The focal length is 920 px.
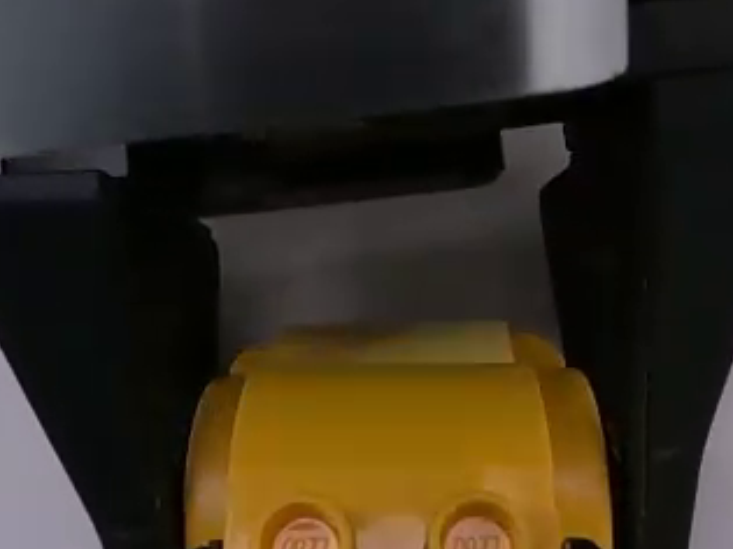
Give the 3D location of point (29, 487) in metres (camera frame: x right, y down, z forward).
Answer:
(-0.055, 0.034, 0.150)

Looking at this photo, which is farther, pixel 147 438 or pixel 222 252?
pixel 222 252

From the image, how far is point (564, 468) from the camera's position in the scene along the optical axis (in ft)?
0.31

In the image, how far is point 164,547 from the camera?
0.349 feet

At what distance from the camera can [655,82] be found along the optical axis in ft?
0.30

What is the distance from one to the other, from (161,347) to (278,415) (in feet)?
0.07

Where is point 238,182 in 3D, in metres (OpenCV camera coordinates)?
(-0.021, -0.015, 0.150)

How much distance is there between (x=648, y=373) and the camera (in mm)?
103

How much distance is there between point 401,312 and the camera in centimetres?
16.0

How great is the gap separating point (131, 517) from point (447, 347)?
0.04 meters

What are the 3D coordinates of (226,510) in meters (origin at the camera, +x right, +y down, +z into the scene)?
(-0.013, 0.022, 0.088)

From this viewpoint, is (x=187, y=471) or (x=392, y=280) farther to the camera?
(x=392, y=280)

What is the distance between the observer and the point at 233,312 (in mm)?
162

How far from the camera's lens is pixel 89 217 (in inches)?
3.70

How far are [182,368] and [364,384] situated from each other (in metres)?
0.03

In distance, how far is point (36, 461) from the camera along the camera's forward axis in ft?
0.50

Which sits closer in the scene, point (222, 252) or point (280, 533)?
point (280, 533)

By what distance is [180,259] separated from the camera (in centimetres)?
12.1

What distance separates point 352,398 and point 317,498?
1.3 cm

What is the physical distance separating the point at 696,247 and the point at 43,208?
0.07 metres

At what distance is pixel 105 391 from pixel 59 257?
0.053ft
